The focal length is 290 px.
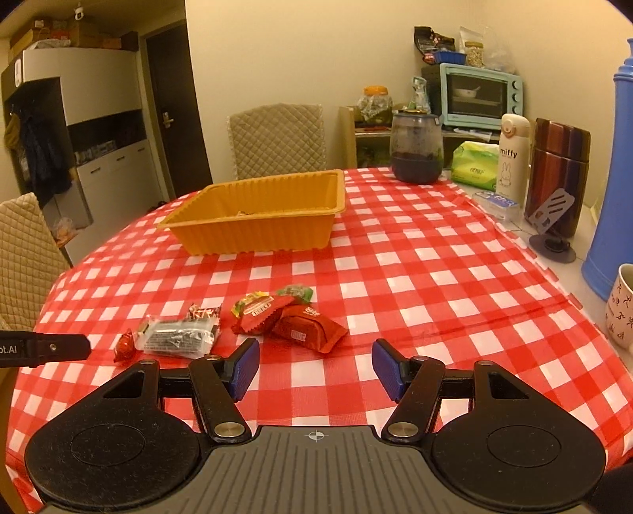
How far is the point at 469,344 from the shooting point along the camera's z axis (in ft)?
0.789

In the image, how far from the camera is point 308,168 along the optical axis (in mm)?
1289

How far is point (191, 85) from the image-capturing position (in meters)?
2.484

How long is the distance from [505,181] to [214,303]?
562 millimetres

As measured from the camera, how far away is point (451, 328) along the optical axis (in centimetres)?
26.1

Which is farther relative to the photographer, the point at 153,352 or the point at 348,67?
the point at 348,67

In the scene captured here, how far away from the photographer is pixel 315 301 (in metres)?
0.321

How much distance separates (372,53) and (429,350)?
151.8cm

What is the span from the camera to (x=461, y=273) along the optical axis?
1.088 feet

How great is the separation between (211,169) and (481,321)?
5.208ft

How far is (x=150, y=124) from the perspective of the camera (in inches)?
101.18

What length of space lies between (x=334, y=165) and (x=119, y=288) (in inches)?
51.63

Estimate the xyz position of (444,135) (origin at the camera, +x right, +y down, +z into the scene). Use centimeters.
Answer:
(53.9, -57.8, 106.4)

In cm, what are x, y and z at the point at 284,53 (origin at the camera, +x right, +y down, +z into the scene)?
(-16.1, -110.3, 118.2)

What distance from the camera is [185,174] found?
3.049 m

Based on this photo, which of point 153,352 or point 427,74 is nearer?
point 153,352

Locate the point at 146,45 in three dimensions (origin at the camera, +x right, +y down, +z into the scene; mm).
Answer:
(-1881, -2531, 2131)

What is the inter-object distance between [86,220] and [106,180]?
0.439 meters

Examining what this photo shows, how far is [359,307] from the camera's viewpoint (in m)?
0.305

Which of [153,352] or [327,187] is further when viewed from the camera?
[327,187]

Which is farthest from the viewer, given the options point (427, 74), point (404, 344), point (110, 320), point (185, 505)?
point (427, 74)

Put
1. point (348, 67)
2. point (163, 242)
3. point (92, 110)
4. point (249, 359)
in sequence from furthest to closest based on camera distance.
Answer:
point (92, 110), point (348, 67), point (163, 242), point (249, 359)

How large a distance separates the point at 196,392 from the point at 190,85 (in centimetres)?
341.0
